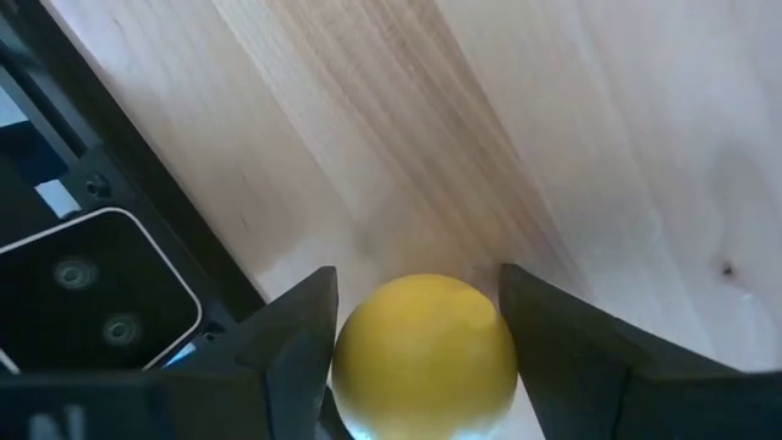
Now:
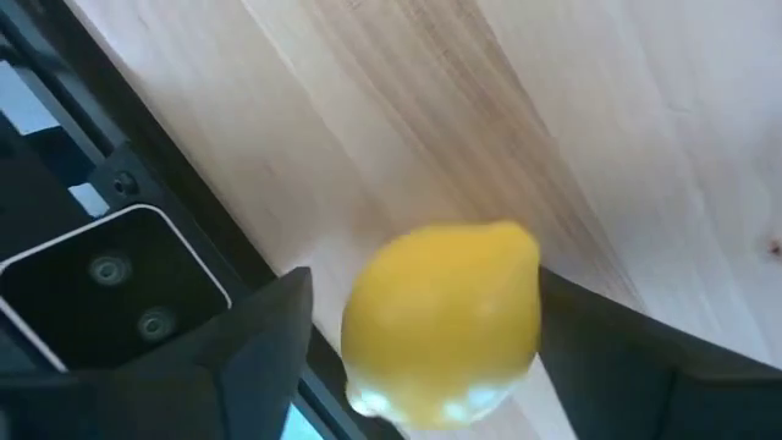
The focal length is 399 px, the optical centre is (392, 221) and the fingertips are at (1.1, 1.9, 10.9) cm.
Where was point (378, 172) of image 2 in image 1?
[354, 190]
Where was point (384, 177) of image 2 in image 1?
[360, 196]
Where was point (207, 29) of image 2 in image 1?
[180, 32]
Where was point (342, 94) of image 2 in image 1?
[318, 110]
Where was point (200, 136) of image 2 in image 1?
[175, 142]
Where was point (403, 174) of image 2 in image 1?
[378, 191]
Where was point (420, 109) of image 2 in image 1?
[394, 126]
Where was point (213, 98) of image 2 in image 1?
[187, 104]
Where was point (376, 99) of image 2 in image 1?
[352, 116]
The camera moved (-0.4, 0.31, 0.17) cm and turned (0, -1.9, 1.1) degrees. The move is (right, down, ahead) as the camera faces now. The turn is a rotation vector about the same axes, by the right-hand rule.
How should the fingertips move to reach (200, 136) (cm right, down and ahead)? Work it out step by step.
In image 1: (175, 142)
Lens distortion: small
Corrected for the turn = (175, 142) rotated by (0, 1.9, -1.1) degrees = (190, 147)
Shift in y = 147 − 136 = 11 px
Pixels from centre = 147 − 221 = -74 px
Depth = (focal length × move down − pixels from centre × move ahead) / shift = (399 × 0.31 − (-74) × 0.17) / 11 = (123.69 − (-12.58)) / 11 = 136.27 / 11 = 12.4 cm
Right of the camera = (x − centre x) × depth / focal length = (200 − 392) × 12.4 / 399 = -6.0 cm
Down from the camera = (y − centre y) × depth / focal length = (136 − 221) × 12.4 / 399 = -2.6 cm
From the fingertips = (right, down, depth) − fingertips = (-6.0, -2.6, 12.4) − (1.1, 1.9, 10.9) = (-7.1, -4.5, 1.5) cm
Between the fingers? no
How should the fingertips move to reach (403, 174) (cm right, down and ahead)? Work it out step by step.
In image 1: (378, 191)
Lens distortion: small, but the point shifts too little to triangulate reliably
Estimated depth ≈ 10.6 cm
Right of the camera = (x − centre x) × depth / focal length = (403 − 392) × 10.6 / 399 = 0.3 cm
Down from the camera = (y − centre y) × depth / focal length = (174 − 221) × 10.6 / 399 = -1.2 cm
From the fingertips = (right, down, depth) − fingertips = (0.3, -1.2, 10.6) − (1.1, 1.9, 10.9) = (-0.8, -3.1, -0.3) cm
Between the fingers? no
